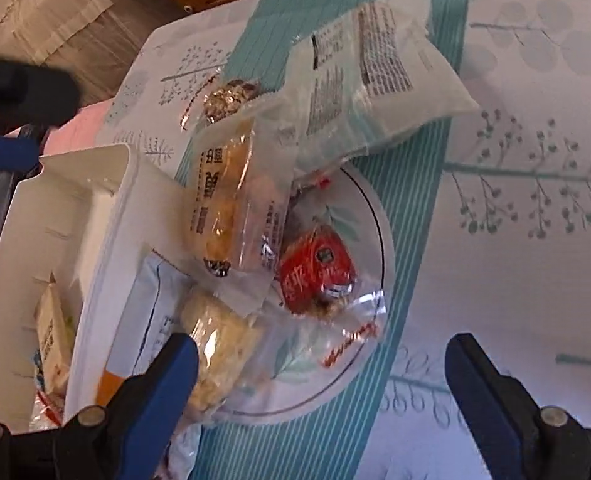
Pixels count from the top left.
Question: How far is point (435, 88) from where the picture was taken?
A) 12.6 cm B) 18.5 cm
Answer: B) 18.5 cm

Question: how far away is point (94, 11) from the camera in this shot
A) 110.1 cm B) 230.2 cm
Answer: A) 110.1 cm

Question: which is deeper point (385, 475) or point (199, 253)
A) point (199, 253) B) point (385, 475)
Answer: A) point (199, 253)

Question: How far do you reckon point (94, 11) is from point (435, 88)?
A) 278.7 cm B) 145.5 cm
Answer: B) 145.5 cm

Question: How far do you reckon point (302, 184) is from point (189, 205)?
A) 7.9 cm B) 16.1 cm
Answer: A) 7.9 cm

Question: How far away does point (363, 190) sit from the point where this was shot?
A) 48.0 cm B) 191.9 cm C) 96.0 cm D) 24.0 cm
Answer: D) 24.0 cm

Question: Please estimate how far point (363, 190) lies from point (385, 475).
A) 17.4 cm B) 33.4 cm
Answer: A) 17.4 cm

